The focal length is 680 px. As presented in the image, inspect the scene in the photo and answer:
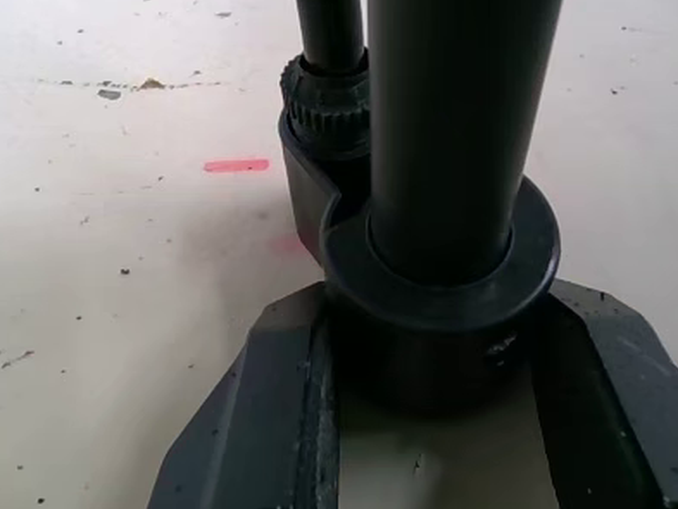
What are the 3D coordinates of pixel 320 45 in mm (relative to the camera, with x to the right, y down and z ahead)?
(-2, -25, 83)

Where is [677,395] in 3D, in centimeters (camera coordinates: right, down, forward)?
(3.4, 1.4, 6.6)

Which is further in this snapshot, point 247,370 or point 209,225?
point 209,225

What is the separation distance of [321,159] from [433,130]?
3.1 cm

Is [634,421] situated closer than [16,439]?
Yes

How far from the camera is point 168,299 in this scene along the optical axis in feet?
0.352

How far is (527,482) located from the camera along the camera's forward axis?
3.51 inches

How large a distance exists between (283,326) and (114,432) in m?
0.033

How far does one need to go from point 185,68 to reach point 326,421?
87 mm

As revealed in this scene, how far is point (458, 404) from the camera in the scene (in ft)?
0.295

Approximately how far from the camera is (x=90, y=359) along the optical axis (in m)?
0.102

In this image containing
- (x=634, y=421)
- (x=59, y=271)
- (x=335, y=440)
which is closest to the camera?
(x=634, y=421)

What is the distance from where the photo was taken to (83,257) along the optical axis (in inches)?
4.40

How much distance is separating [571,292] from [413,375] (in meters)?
0.022

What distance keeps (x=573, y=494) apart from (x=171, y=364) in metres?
0.058

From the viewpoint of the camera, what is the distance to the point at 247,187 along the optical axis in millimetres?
118

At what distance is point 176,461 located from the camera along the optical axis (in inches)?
2.60

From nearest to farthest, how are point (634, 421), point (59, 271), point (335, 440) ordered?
point (634, 421)
point (335, 440)
point (59, 271)

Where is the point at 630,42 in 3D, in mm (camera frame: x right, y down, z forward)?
(60, -44, 136)

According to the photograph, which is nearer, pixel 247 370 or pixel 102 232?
pixel 247 370

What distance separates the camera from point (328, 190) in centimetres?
8.6

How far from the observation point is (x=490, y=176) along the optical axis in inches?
2.51

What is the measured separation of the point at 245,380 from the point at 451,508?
35mm
